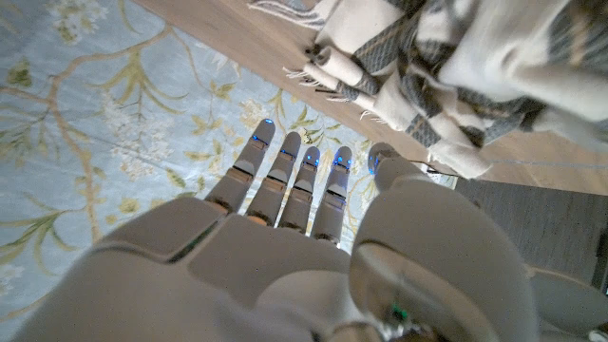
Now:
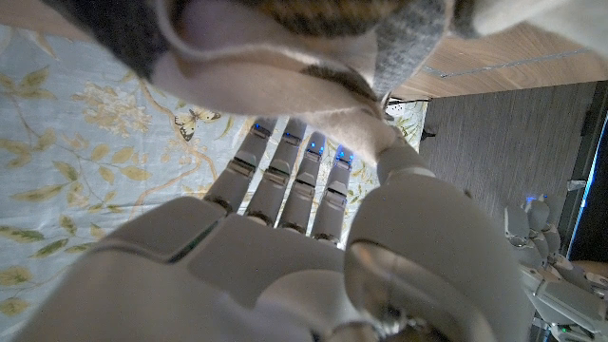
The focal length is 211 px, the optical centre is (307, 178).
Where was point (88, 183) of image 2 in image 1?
[224, 159]
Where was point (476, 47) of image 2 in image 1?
[513, 144]
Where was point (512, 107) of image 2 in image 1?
[529, 212]
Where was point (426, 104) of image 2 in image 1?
[456, 180]
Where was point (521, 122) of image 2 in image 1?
[537, 227]
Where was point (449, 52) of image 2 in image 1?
[494, 143]
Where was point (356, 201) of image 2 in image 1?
hidden
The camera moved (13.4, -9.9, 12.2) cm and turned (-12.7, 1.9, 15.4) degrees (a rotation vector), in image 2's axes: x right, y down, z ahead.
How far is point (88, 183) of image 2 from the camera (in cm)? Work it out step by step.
Match in image 1: (224, 159)
Lens distortion: small
Without the rotation = (224, 159) rotated by (12.7, -1.9, -15.4) degrees = (204, 135)
Disparity in x = 204 − 88 = 116 px
Pixels from centre = 204 − 307 = -103 px
Depth = (focal length × move right − pixels from centre × move ahead) / disparity = (211 × 13.4 − (-103) × 12.2) / 116 = (2827.4 − (-1256.6)) / 116 = 4084 / 116 = 35.2 cm
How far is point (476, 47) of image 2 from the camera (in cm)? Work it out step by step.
Match in image 1: (513, 144)
Lens distortion: small, but non-square pixels can throw off triangulation
Depth by eye ≈ 27.7 cm
